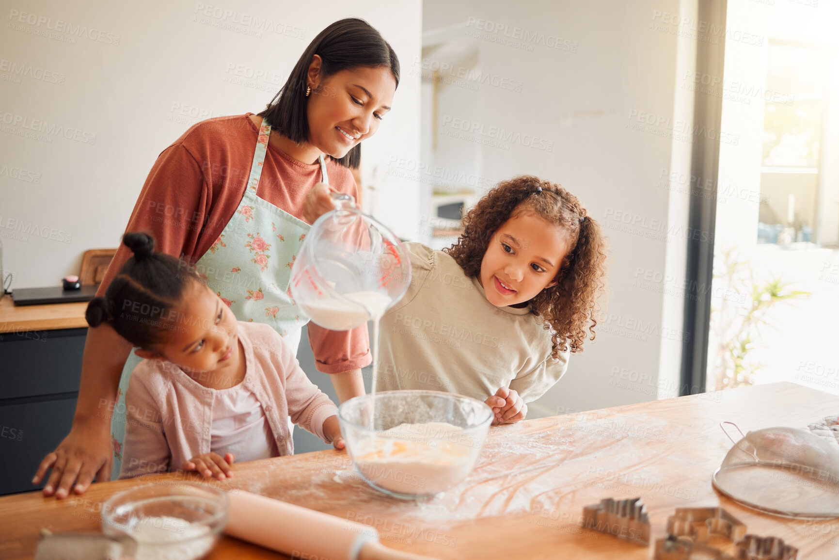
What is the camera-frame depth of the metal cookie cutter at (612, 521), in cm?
83.3
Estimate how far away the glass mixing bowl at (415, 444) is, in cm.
89.0
